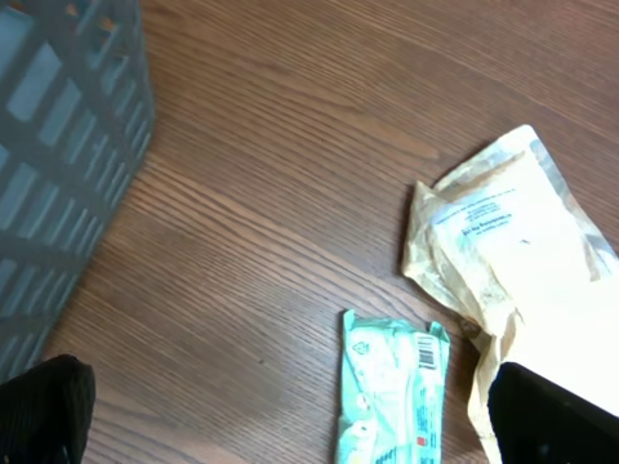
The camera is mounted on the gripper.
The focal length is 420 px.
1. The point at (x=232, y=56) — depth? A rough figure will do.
~35 centimetres
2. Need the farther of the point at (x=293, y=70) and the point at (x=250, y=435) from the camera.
The point at (x=293, y=70)
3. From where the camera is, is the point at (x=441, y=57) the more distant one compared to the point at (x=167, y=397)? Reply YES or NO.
YES
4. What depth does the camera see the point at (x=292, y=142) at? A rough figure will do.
~35 centimetres
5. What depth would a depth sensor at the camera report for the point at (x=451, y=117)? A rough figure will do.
~37 centimetres
